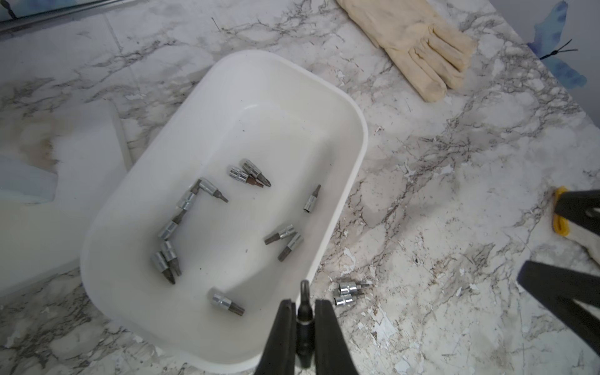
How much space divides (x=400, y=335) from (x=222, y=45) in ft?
1.299

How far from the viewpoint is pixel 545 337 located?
0.244 metres

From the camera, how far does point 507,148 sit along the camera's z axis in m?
0.304

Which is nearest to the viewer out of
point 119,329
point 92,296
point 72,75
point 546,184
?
point 92,296

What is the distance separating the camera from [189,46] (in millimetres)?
278

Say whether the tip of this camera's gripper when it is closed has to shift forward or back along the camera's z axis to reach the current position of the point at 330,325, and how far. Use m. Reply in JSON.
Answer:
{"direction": "back", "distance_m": 0.019}

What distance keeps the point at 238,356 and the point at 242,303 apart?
0.052 meters

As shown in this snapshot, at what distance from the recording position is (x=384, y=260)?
0.241 m

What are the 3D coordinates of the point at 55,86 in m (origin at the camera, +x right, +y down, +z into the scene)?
(-0.285, -0.113, 0.242)

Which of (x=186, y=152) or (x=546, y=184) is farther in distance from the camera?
(x=546, y=184)

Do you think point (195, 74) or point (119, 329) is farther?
point (195, 74)

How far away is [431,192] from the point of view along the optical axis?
10.64 inches

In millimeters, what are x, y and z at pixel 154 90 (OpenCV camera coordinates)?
(-180, -115, 255)

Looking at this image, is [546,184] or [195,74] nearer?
[195,74]

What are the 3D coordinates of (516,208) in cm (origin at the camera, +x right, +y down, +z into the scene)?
(28.8, 2.1, 28.1)

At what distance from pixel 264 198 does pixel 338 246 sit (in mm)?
97

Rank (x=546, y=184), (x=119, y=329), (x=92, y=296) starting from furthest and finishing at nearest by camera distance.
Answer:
(x=546, y=184)
(x=119, y=329)
(x=92, y=296)

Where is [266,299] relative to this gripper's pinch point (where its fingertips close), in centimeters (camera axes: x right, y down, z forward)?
(-3.7, 5.2, 11.6)

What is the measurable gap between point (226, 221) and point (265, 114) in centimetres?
13.0

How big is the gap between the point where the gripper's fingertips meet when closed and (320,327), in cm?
2.1

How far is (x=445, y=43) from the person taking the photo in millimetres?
319

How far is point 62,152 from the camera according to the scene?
0.211 m

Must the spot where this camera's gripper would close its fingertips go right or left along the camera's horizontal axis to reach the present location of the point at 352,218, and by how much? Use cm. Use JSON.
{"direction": "right", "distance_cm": 5.8}

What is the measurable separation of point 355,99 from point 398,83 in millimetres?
72

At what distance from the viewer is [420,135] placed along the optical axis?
289mm

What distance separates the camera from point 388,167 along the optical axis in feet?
0.887

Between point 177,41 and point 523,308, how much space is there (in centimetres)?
53.3
